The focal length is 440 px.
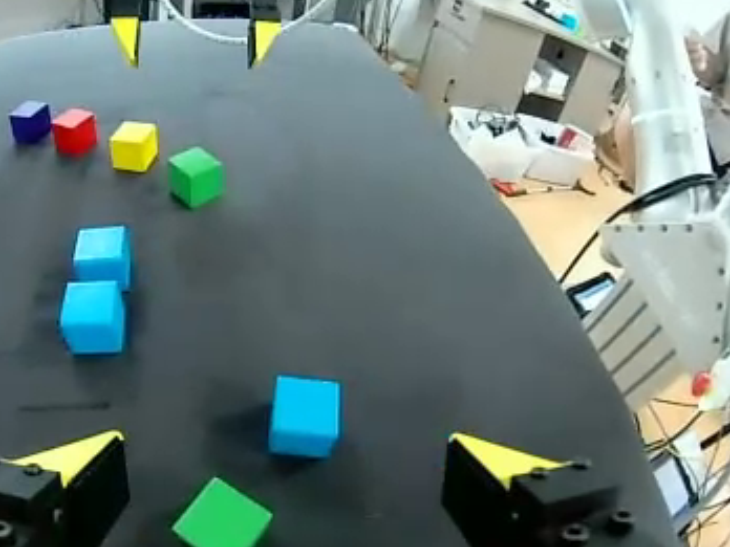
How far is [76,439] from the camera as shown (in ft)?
0.582

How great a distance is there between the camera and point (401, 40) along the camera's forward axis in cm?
227.1

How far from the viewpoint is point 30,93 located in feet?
1.243

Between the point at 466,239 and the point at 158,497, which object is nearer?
the point at 158,497

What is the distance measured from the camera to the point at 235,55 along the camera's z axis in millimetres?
532

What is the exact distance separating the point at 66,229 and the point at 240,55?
37.9cm

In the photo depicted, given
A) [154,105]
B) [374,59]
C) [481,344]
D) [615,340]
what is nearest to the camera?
[481,344]

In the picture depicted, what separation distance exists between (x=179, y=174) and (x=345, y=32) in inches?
21.65

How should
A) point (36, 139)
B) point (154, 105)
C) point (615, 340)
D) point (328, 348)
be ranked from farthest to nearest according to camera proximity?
point (615, 340)
point (154, 105)
point (36, 139)
point (328, 348)

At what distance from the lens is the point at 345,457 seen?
0.709ft

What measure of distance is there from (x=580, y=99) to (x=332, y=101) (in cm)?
221.4

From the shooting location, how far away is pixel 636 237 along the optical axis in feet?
1.700

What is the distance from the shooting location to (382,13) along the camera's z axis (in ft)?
7.729

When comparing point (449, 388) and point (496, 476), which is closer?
point (496, 476)

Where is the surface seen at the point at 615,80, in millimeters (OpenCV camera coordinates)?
(1501, -1088, 2089)

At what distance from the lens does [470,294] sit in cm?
32.3

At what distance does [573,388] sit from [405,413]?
136mm

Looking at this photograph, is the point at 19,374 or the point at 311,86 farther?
the point at 311,86

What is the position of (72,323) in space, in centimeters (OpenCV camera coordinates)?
(-14.9, 2.6, 19.0)

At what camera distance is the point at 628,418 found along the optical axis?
11.08 inches

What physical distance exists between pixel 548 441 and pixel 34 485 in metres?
0.275

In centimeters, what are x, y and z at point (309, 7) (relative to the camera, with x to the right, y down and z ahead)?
(-29.8, -178.2, 255.7)

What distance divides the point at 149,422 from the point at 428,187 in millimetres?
310
